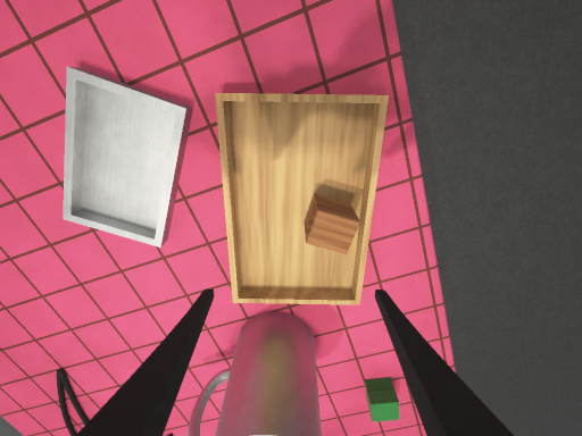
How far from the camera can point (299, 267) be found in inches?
10.14

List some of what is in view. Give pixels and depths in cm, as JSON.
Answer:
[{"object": "cube", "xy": [382, 400], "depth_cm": 29.4}, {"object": "tray", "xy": [284, 185], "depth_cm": 22.7}, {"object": "block", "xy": [330, 224], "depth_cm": 19.6}, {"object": "mug", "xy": [267, 382], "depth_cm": 21.2}]

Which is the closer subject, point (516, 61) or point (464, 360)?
point (516, 61)

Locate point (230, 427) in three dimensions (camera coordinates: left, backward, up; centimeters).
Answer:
(4.1, -19.0, -14.2)

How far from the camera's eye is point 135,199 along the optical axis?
23.3cm

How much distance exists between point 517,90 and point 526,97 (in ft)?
0.156

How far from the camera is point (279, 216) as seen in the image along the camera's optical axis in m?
0.238

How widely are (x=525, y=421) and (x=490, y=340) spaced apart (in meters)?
0.817

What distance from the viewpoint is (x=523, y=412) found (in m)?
1.769

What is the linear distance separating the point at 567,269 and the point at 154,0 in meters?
1.885

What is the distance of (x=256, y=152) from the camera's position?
21.7 centimetres

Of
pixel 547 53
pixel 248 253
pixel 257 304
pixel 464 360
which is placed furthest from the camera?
pixel 464 360

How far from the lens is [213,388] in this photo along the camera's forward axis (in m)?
0.269

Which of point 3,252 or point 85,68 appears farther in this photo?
point 3,252

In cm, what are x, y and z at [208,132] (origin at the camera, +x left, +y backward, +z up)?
(6.3, -21.4, 6.6)

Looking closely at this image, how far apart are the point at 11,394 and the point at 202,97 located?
0.425m

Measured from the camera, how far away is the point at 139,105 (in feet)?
0.670

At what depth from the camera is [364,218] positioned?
22.3 centimetres
